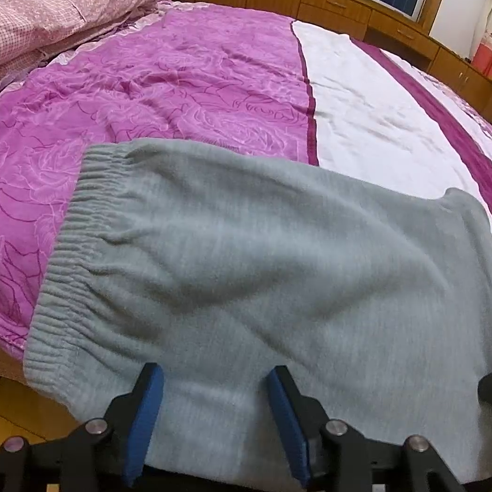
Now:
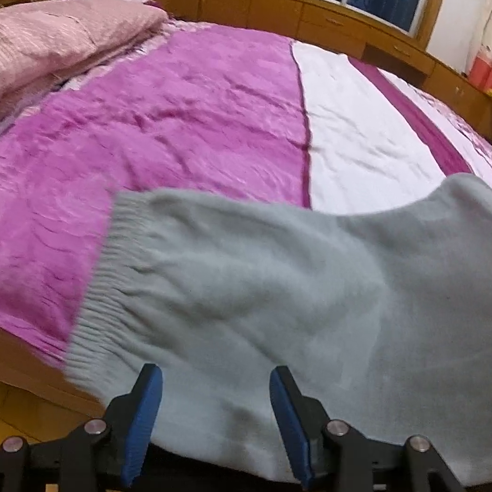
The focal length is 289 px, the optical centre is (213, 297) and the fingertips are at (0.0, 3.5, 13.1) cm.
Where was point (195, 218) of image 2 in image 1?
[185, 174]
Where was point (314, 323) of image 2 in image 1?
[333, 307]
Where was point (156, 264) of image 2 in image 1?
[133, 234]
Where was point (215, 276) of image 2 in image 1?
[210, 248]
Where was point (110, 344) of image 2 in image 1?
[77, 338]
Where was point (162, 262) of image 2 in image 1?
[140, 231]
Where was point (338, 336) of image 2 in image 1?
[360, 322]
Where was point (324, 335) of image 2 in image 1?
[344, 320]
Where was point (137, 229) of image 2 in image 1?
[111, 188]
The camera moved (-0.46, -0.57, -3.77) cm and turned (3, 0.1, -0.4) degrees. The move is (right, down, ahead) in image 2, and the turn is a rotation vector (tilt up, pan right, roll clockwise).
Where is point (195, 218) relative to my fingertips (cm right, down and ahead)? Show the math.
Match in image 1: (185, 174)
Lens distortion: too large to triangulate
Depth ≈ 16.6 cm
Right of the camera ≈ -1.1 cm
Down from the camera ≈ -4.7 cm
Offset = (right, down, depth) - fingertips = (-1.1, -4.7, 16.6) - (0.0, 3.5, 13.1) = (-1.1, -8.2, 3.5) cm
Between the fingers? no
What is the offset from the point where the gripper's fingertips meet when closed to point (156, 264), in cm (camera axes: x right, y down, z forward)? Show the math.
Match in image 1: (133, 234)
Lens distortion: too large to triangulate
Depth ≈ 15.4 cm
Right of the camera = (x - centre x) * depth / focal length = (156 - 213) * 15.4 / 289 = -3.0 cm
Down from the camera = (y - centre y) * depth / focal length = (264 - 297) * 15.4 / 289 = -1.8 cm
Offset = (right, down, depth) - fingertips = (-3.0, -1.8, 15.4) - (0.0, 3.5, 13.1) = (-3.0, -5.3, 2.3) cm
Between the fingers? no
